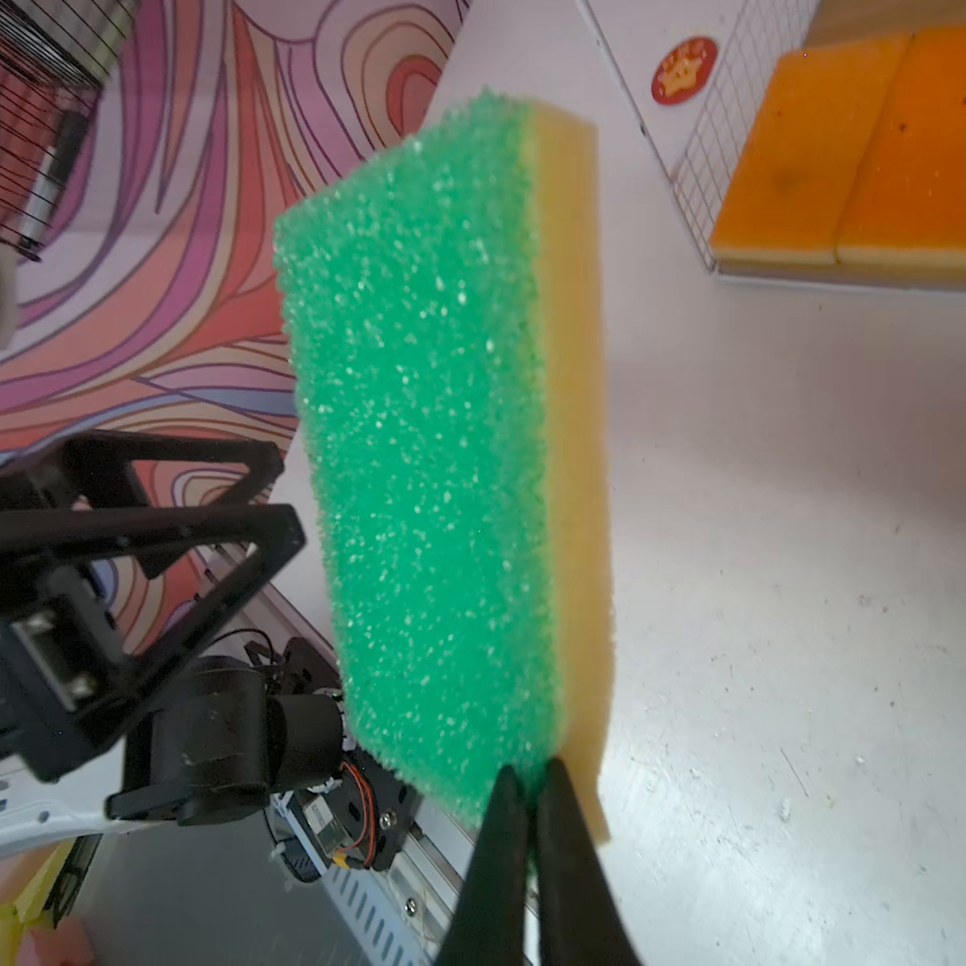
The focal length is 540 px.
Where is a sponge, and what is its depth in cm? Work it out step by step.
Position in the image: (439, 259)
Edge pixels: (433, 128), (456, 816)
Size in the image = sqrt((456 - 433)^2 + (816 - 128)^2) = 688 px
Actual size: about 11.2 cm
Depth = focal length * actual size / size in the image = 540 * 11.2 / 688 = 8.8 cm
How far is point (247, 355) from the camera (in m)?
0.606
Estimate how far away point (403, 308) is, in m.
0.090
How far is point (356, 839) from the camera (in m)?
0.385
